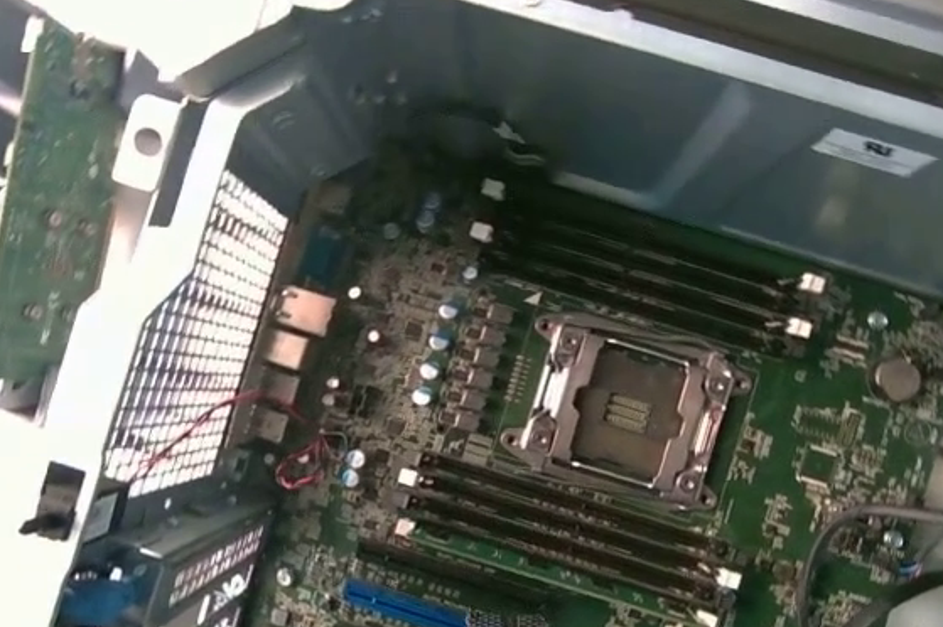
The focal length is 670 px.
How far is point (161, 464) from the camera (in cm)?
23.1
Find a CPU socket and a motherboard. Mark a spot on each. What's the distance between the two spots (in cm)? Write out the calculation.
CPU socket: pixel (631, 401), depth ≈ 30.7 cm
Motherboard: pixel (586, 418), depth ≈ 30.7 cm
Difference in the image plane ≈ 2.2 cm
Depth difference = 30.7 − 30.7 = 0.0 cm
Distance = √(difference in the image plane² + depth difference²) = √(2.2² + 0.0²) = 2.2 cm
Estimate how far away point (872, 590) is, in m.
0.303
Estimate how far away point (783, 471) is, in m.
0.307
